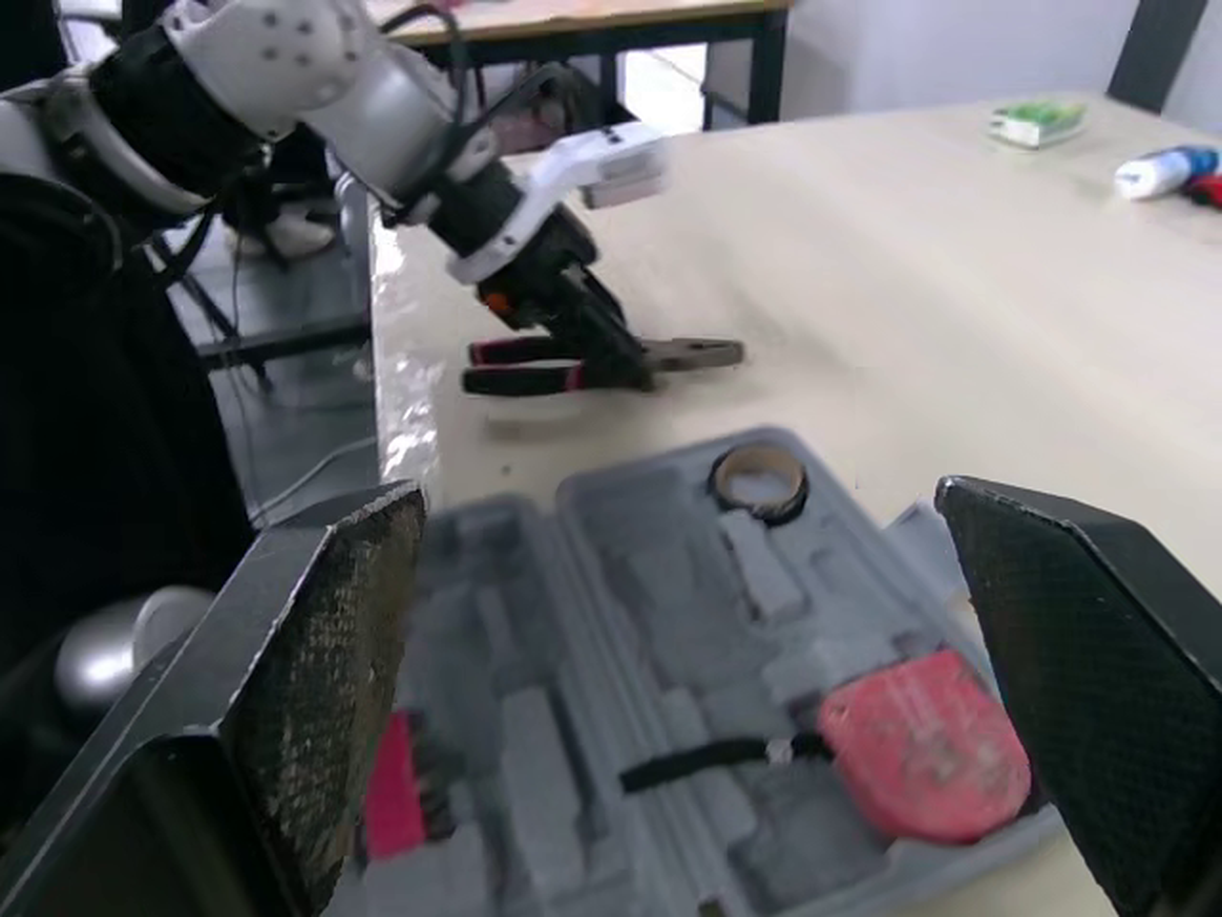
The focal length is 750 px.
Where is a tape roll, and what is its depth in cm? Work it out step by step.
Location: (770, 459)
Endpoints: (713, 464), (806, 497)
Apparent size = √((806 - 713)² + (497 - 464)²) = 99 px
Actual size ≈ 4.4 cm
Depth = focal length · actual size / apparent size = 750 · 4.4 / 99 = 33.3 cm
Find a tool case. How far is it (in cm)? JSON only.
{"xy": [596, 639], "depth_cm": 27.7}
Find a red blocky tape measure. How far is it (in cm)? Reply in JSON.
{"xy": [930, 759], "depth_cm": 23.1}
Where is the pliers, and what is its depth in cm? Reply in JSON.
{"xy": [499, 373], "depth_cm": 40.0}
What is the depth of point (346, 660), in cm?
7.3
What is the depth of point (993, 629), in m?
0.090
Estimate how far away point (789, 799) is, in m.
0.226
